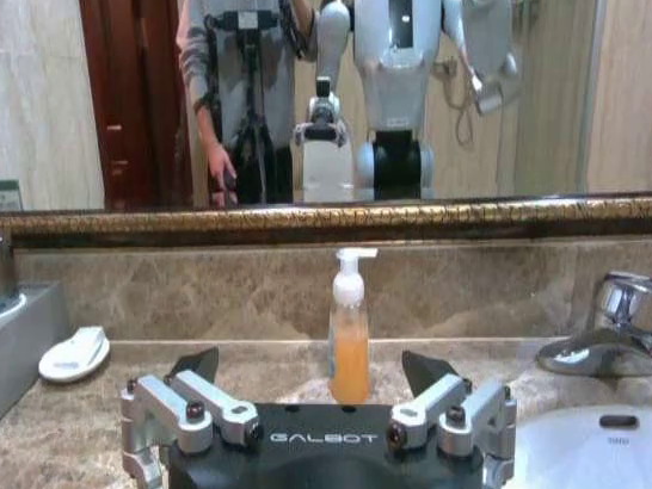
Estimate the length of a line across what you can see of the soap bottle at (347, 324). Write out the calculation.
True span ≈ 4.0 cm
Endpoints: (330, 324), (367, 326)
Span in the image = √((367 − 330)² + (326 − 324)²) = 37 px
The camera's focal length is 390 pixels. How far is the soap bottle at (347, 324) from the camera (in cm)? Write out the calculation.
Distance = focal length × true span / span in the image = 390 × 4.0 / 37 = 42.2 cm
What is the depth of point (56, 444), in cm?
38.9
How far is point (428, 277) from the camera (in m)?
0.498
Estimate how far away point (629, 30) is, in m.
1.532
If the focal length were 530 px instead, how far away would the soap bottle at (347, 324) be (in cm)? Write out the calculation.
Distance = focal length × true span / span in the image = 530 × 4.0 / 37 = 57.3 cm
